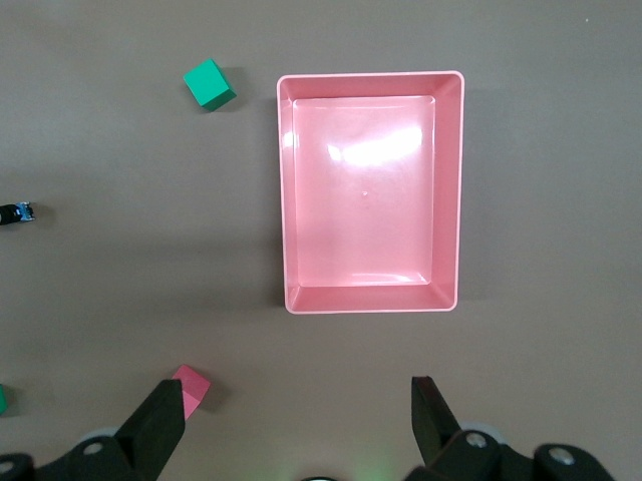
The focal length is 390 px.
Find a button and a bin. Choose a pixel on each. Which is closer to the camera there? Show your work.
Button: at (15, 212), depth ≈ 60.5 cm
Bin: at (286, 200), depth ≈ 54.6 cm
Compare the depths: 54.6 < 60.5
Answer: bin
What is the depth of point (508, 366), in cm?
66.3
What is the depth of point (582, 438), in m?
0.685
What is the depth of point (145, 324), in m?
0.660
